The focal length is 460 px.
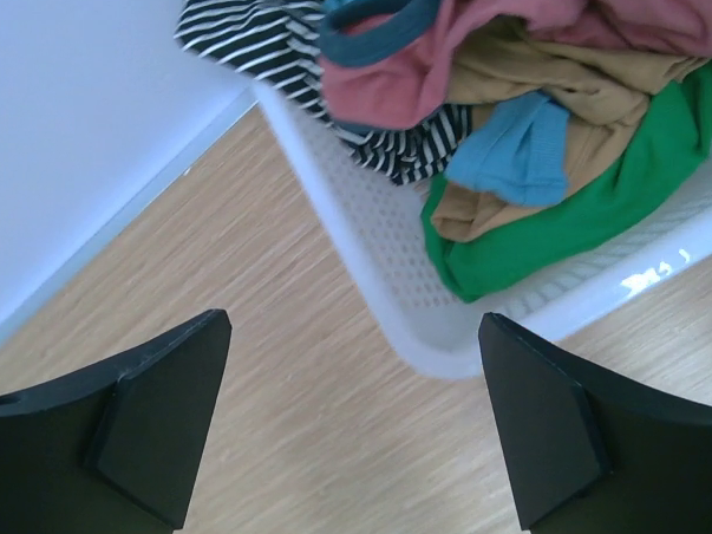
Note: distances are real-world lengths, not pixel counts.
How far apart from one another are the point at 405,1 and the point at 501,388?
0.702 ft

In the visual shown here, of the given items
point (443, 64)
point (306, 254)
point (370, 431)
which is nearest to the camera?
point (443, 64)

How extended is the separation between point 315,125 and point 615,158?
18.1 centimetres

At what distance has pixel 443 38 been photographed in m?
0.230

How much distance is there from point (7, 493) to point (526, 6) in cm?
24.9

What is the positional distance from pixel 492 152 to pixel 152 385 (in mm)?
216

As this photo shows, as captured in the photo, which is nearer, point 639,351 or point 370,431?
point 639,351

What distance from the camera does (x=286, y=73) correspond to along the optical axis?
0.300m

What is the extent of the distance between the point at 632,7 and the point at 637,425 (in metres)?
0.221

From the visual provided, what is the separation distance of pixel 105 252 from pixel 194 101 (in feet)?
0.623

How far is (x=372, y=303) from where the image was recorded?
252mm

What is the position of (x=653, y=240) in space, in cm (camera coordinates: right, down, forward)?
(14.0, -1.2, 21.5)

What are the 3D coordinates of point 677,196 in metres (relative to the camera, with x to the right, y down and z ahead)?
(0.177, -0.039, 0.251)

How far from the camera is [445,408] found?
0.333 metres

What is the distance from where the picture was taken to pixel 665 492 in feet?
0.200

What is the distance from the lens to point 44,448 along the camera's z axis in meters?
0.065

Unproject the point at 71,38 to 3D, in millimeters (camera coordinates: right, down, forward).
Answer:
(-215, -173, 346)

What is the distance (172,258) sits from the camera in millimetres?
457

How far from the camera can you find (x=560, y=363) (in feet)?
0.324

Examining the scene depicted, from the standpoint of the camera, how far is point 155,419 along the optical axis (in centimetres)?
9.9

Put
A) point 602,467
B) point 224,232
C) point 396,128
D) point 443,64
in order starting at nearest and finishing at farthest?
point 602,467, point 443,64, point 396,128, point 224,232

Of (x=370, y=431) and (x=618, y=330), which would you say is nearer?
(x=618, y=330)
